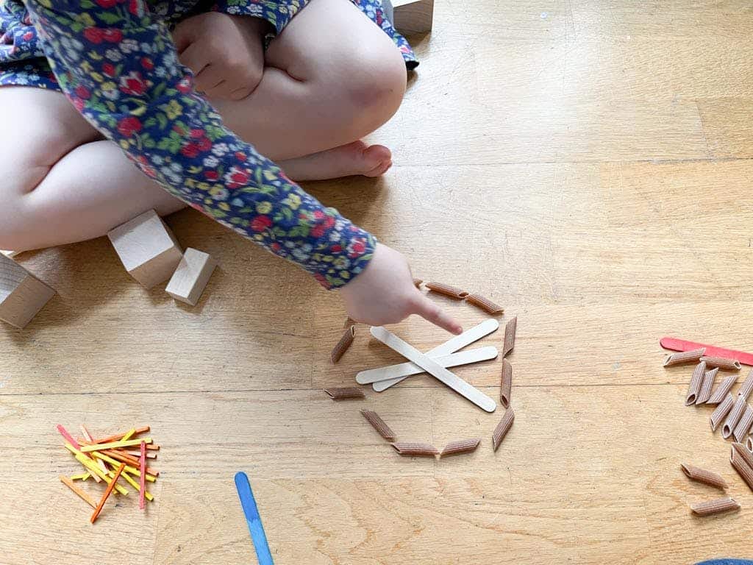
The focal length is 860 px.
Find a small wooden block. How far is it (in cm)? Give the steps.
Pixel: (147, 249)
Edge pixels: (129, 221), (166, 279)
Apparent size = √((166 − 129)² + (279 − 221)²) = 69 px
Physical size ≈ 5.6 cm
Depth = focal length × physical size / apparent size = 860 × 5.6 / 69 = 69.8 cm
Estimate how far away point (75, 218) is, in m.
0.69
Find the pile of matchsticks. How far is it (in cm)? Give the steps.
Pixel: (112, 464)
Edge pixels: (61, 474), (158, 471)
Apparent size = √((158 − 61)² + (474 − 471)²) = 97 px
Physical size ≈ 7.3 cm
Depth = focal length × physical size / apparent size = 860 × 7.3 / 97 = 64.7 cm
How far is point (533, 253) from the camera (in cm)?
71.8
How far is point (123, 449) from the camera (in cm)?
65.6
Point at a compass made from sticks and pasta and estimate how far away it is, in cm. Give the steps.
Pixel: (436, 370)
Edge pixels: (324, 391), (511, 350)
Apparent size = √((511 − 324)² + (391 − 350)²) = 191 px
Physical size ≈ 15.0 cm
Depth = focal length × physical size / apparent size = 860 × 15.0 / 191 = 67.5 cm
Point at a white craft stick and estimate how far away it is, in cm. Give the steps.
Pixel: (417, 370)
Edge pixels: (355, 379), (497, 350)
Apparent size = √((497 − 355)² + (379 − 350)²) = 145 px
Physical size ≈ 11.3 cm
Depth = focal length × physical size / apparent size = 860 × 11.3 / 145 = 67.0 cm
